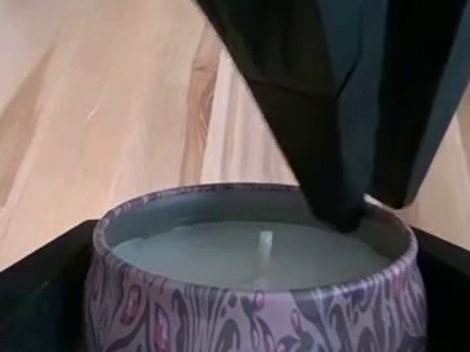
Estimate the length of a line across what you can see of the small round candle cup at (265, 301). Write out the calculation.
Actual size ≈ 5.7 cm
Opposite edges: (85, 301), (425, 301)
Apparent size = 425 − 85 = 340 px
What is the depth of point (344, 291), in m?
0.067
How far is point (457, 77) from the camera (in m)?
0.092
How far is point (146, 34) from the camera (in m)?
0.295
